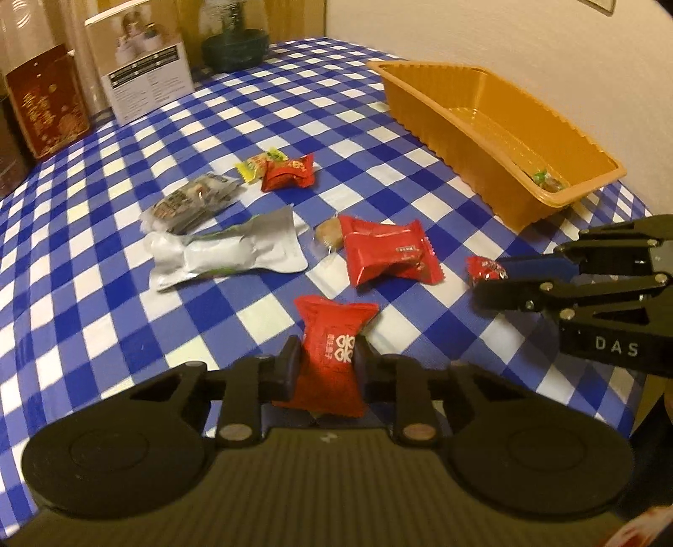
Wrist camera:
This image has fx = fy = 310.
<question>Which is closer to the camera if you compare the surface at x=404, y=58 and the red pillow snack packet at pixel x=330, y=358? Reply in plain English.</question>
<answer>The red pillow snack packet at pixel x=330, y=358 sits closer.</answer>
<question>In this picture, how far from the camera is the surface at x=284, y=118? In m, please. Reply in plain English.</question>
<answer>Depth: 0.345m.</answer>
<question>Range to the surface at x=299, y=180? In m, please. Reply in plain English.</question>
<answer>Depth: 0.258m.</answer>
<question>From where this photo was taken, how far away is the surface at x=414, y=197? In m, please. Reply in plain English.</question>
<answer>The depth is 0.261m.</answer>
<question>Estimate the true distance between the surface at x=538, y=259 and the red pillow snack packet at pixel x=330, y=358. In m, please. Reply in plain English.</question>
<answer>approx 0.134m</answer>
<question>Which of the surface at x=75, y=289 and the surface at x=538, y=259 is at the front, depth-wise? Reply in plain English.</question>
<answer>The surface at x=538, y=259 sits closer.</answer>
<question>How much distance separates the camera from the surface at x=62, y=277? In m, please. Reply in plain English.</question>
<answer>Estimated at 0.201m.</answer>
